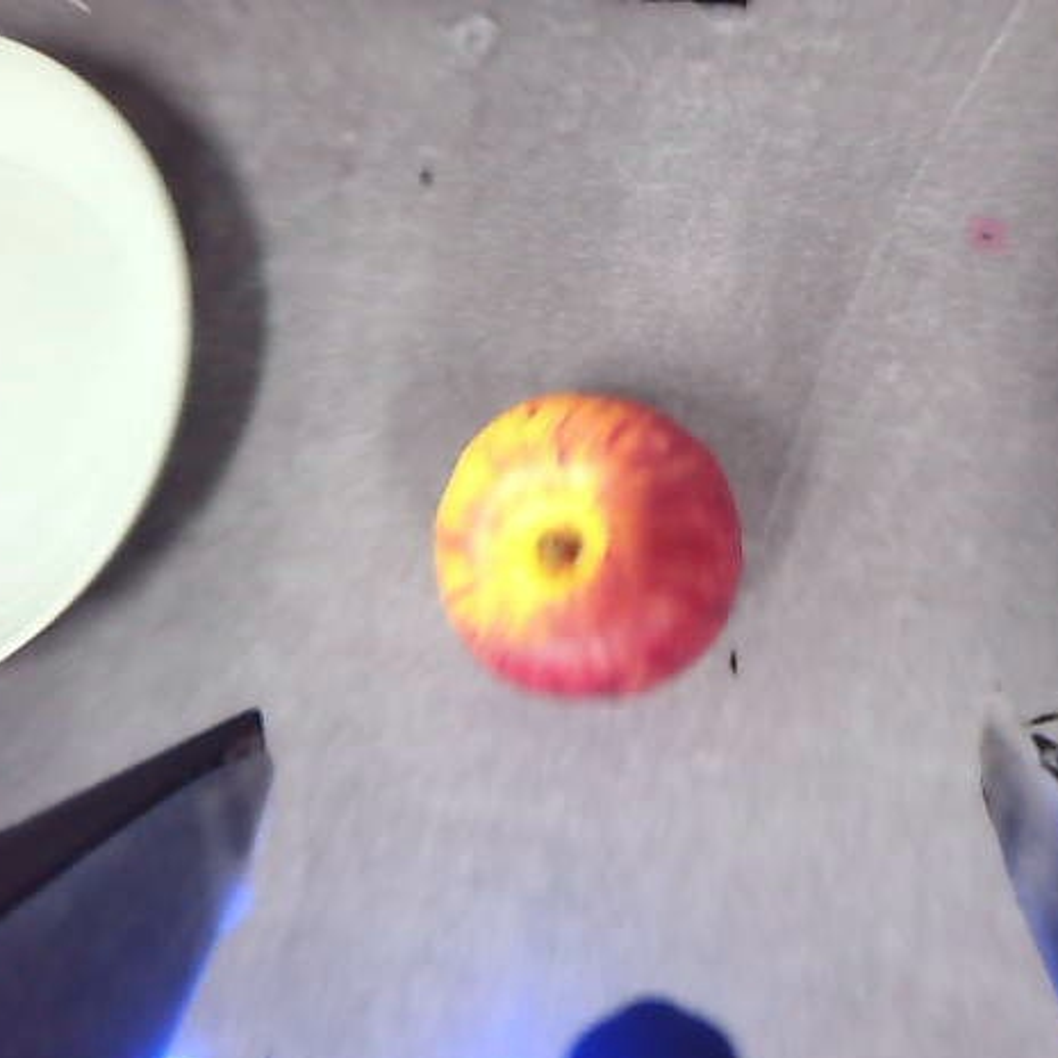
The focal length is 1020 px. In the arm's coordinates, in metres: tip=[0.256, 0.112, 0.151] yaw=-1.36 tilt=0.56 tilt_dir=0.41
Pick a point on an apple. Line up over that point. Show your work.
Apple: pixel (585, 551)
Where the gripper would land: (698, 735)
Gap right in the image ≈ -0.021 m
Gap up in the image ≈ 0.039 m
Image right, in the arm's axes = (cos(yaw), sin(yaw)) = (cos(-1.36), sin(-1.36)) = (0.209, -0.978)
Image up, in the arm's axes = (-sin(yaw), cos(yaw)) = (0.978, 0.209)
Move = gap right · image right + gap up · image up = -0.021 · (0.209, -0.978) + 0.039 · (0.978, 0.209) = (0.034, 0.029) m
Goal = tip + move = (0.256, 0.112) + (0.034, 0.029) = (0.290, 0.141) m
Length of the move = √(0.034² + 0.029²) = 0.045 m
Lined up before the move (within 0.02 m)? 0.045 ≥ 0.02, so no
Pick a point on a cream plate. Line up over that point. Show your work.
Cream plate: pixel (39, 278)
Where the gripper would land: (698, 735)
Gap right in the image ≈ -0.198 m
Gap up in the image ≈ 0.132 m
Image right, in the arm's axes = (cos(yaw), sin(yaw)) = (cos(-1.36), sin(-1.36)) = (0.209, -0.978)
Image up, in the arm's axes = (-sin(yaw), cos(yaw)) = (0.978, 0.209)
Move = gap right · image right + gap up · image up = -0.198 · (0.209, -0.978) + 0.132 · (0.978, 0.209) = (0.088, 0.221) m
Goal = tip + move = (0.256, 0.112) + (0.088, 0.221) = (0.344, 0.333) m
Length of the move = √(0.088² + 0.221²) = 0.238 m
Lined up before the move (within 0.02 m)? 0.238 ≥ 0.02, so no
